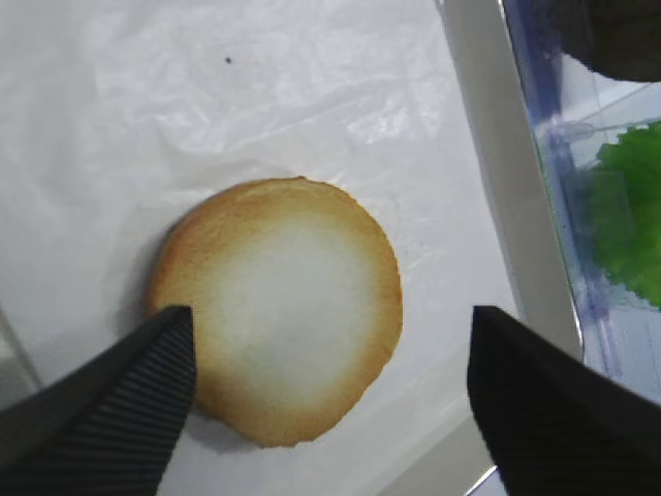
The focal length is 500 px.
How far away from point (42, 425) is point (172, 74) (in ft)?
0.422

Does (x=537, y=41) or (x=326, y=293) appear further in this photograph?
(x=537, y=41)

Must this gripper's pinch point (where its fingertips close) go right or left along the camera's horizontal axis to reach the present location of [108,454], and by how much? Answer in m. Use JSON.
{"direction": "left", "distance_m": 0.035}

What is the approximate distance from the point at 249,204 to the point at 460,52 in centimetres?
13.1

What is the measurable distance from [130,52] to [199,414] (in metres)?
0.126

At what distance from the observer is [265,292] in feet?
0.577

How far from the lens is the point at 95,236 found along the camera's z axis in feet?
0.528

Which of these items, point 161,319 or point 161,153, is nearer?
point 161,319

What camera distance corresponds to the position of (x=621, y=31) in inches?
9.28

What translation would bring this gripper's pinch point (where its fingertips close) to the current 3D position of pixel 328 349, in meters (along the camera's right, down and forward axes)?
(-0.002, 0.019, 0.069)

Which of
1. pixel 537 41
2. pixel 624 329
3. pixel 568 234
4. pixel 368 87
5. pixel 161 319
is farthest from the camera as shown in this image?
pixel 624 329

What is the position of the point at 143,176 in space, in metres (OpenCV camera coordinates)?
(-0.062, -0.016, 0.167)

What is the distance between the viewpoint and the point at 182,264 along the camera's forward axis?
0.529 feet

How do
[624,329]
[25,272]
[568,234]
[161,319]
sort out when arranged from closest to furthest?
[161,319] → [25,272] → [568,234] → [624,329]

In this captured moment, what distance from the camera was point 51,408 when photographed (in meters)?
0.074

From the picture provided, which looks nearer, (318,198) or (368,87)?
(318,198)

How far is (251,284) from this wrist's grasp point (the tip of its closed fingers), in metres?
0.060

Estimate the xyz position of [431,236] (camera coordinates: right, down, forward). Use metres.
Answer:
(0.046, 0.005, 0.234)

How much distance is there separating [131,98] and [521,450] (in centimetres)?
14.7

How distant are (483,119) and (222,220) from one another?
0.464ft

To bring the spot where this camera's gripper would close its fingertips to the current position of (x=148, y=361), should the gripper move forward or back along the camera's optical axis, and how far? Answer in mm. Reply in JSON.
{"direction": "back", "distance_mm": 28}

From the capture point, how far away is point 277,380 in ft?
0.589

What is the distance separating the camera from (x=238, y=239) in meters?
0.170

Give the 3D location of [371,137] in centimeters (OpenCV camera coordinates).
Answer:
(1.7, -3.7, 21.4)

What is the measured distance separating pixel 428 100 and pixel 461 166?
0.036m

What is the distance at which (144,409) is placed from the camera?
92 millimetres

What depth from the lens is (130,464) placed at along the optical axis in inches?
3.40
